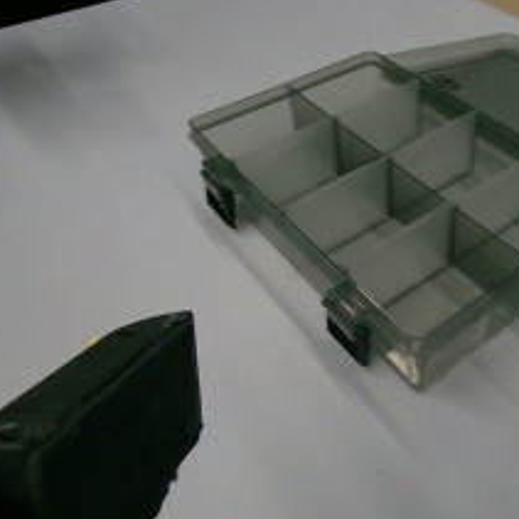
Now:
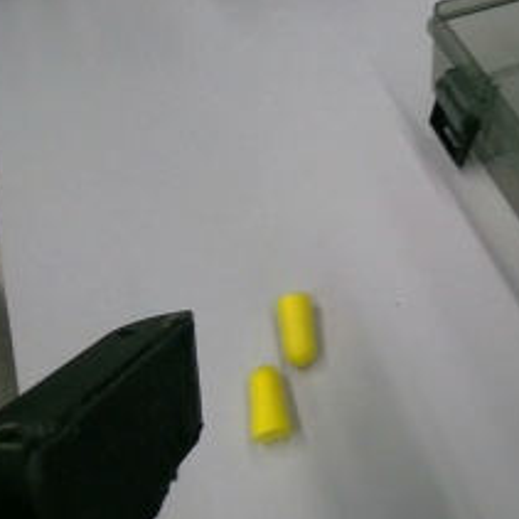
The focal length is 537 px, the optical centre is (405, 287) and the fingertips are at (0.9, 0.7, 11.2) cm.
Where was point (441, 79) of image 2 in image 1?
[202, 170]
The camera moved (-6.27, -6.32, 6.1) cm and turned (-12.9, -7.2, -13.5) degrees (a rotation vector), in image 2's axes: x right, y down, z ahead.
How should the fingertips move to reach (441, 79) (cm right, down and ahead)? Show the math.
Match in image 1: (202, 170)
Lens distortion: small
With the camera's turn undone = (202, 170) rotated by (12.9, 7.2, 13.5) degrees = (310, 2)
Disparity in x = 310 - 441 = -131 px
Pixels from centre = 310 - 405 = -95 px
Depth = (focal length * move right - pixels from centre * move ahead) / disparity = (537 * (-6.27) - (-95) * 6.1) / (-131) = (-3366.99 - (-579.5)) / (-131) = -2787.49 / (-131) = 21.3 cm
Right of the camera = (x - centre x) * depth / focal length = (441 - 405) * 21.3 / 537 = 1.4 cm
Down from the camera = (y - centre y) * depth / focal length = (79 - 287) * 21.3 / 537 = -8.3 cm
Offset = (right, down, depth) - fingertips = (1.4, -8.3, 21.3) - (0.9, 0.7, 11.2) = (0.5, -9.0, 10.1) cm
Would the fingertips close on that exact spot? no
